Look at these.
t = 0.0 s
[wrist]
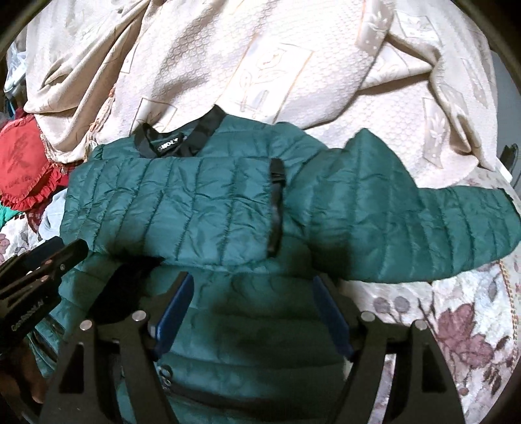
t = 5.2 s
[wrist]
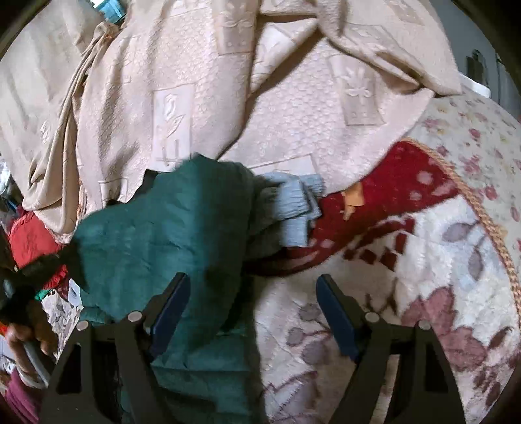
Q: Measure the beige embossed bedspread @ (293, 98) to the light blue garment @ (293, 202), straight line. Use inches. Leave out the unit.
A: 7.2
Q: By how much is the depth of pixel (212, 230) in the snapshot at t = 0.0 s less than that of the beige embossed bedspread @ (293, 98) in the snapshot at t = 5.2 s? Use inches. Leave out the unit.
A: 2.3
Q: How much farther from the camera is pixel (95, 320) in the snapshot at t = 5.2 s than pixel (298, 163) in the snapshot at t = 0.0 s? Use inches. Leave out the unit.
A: 1.6
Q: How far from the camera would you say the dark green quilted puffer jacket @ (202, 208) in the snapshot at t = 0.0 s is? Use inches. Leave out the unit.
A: 9.1
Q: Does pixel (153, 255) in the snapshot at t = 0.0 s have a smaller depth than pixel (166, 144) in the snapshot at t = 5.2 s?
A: yes
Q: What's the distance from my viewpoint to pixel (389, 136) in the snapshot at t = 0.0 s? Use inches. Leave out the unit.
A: 10.3
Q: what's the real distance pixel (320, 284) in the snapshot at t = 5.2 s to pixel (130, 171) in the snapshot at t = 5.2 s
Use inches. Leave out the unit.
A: 17.6
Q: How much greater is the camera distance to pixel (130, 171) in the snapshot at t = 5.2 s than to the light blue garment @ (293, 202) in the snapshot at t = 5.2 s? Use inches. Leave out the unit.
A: 5.9
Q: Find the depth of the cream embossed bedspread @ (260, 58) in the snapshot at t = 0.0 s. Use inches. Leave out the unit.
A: 10.2
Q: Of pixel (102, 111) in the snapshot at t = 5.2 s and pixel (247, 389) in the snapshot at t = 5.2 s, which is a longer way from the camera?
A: pixel (102, 111) in the snapshot at t = 5.2 s
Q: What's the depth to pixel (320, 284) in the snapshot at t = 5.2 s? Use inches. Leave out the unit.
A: 4.0
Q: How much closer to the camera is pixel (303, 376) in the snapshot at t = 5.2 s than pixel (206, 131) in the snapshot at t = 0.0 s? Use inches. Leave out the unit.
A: 4.9
